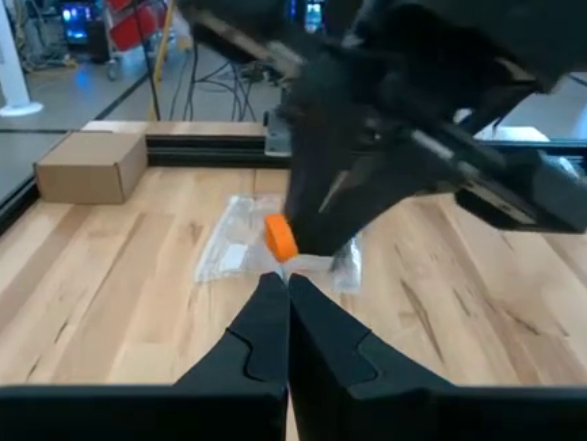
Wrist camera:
A string stretched from pixel (152, 6) to pixel (125, 194) would measure 3322 millimeters.
A string stretched from pixel (399, 64) to pixel (277, 356) would measure 131 millimeters.
A string stretched from pixel (487, 6) to pixel (293, 201) would measure 90 millimeters.
The range from the camera to pixel (125, 194) is 513 millimeters.
Pixel (152, 6) appears at a camera distance of 3276 millimeters.
In terms of distance to the camera, between pixel (293, 201) and pixel (73, 63) the larger belongs to pixel (73, 63).
The camera depth at pixel (399, 64) is 165 millimeters.
